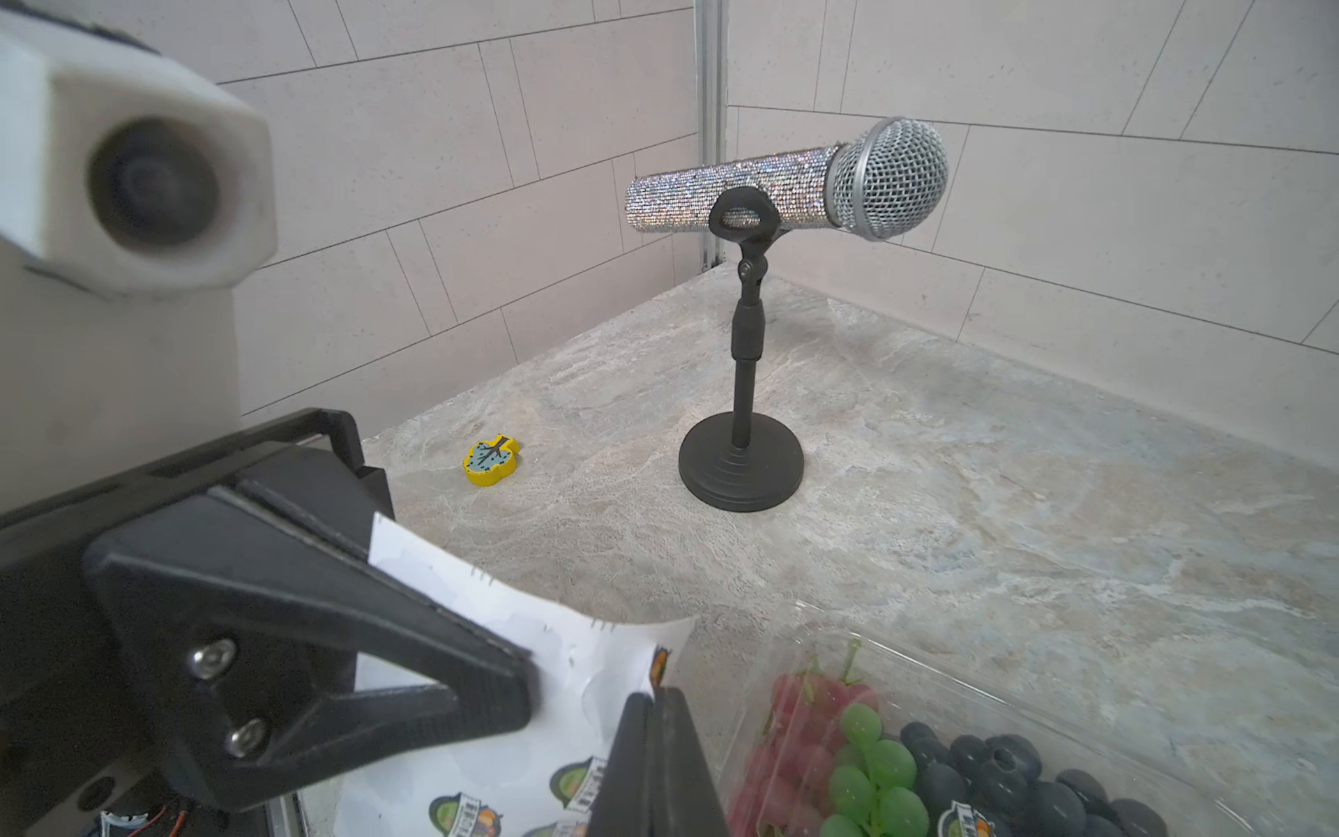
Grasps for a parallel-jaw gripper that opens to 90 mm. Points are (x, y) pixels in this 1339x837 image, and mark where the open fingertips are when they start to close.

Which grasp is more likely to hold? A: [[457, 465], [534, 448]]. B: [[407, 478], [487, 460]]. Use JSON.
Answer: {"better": "A", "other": "finger_hits_object"}

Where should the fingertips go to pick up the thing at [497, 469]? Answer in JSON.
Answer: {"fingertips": [[457, 480], [531, 446]]}

